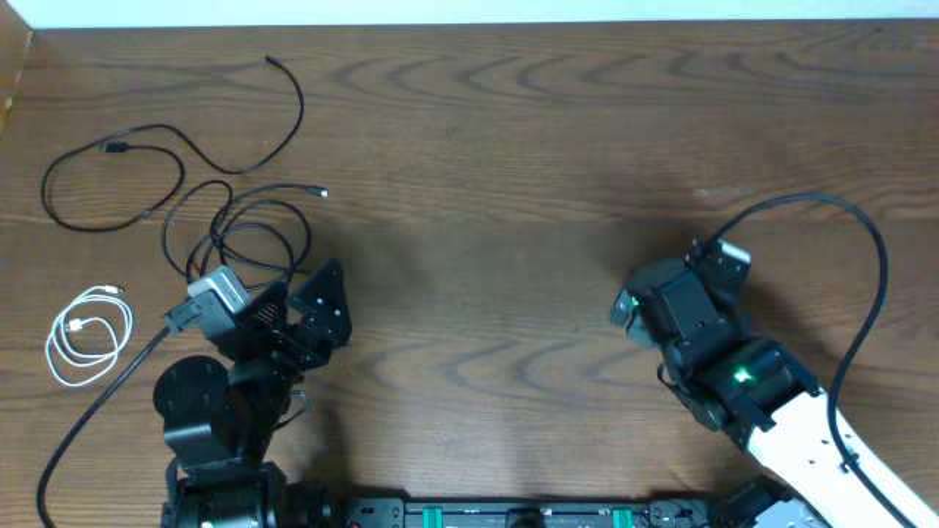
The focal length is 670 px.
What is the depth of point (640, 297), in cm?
59.2
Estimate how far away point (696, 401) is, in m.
0.542
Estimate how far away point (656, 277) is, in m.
0.594
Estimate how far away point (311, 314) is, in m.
0.607
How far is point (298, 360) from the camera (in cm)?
62.8
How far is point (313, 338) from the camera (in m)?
0.636
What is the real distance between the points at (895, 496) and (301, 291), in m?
0.488
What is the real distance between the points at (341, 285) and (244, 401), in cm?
15.4
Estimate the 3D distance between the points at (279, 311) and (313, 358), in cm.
11.3
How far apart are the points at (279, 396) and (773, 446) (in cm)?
41.1
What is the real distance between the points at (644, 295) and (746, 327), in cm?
19.9
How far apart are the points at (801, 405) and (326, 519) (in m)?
0.476
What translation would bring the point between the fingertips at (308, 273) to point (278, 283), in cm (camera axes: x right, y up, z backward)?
-3.8, -1.1, -2.3
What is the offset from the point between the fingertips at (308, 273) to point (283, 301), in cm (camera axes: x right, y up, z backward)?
-3.2, -3.0, -2.3
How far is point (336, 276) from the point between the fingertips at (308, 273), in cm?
5.3
